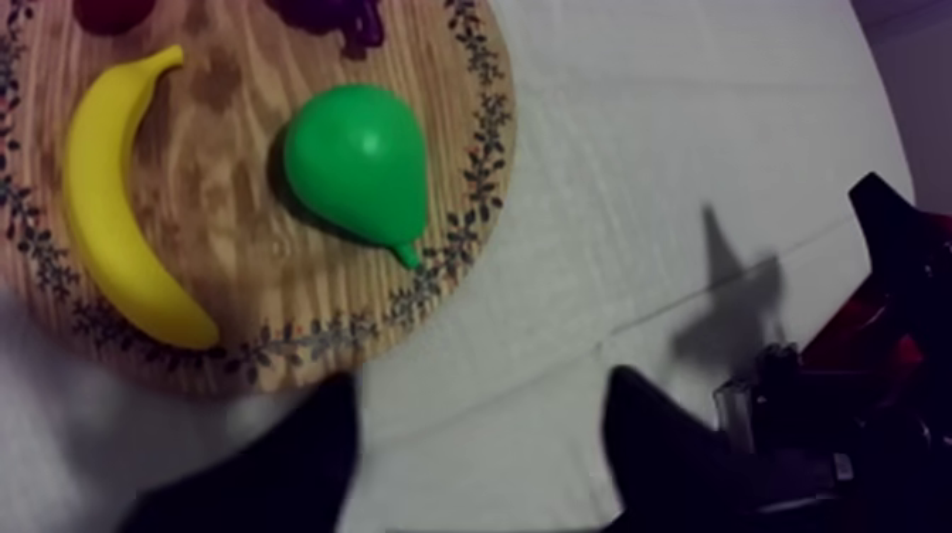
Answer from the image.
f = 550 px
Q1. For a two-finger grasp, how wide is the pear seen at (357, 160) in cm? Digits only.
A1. 6.8

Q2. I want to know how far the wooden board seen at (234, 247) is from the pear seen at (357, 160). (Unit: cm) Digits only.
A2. 8.4

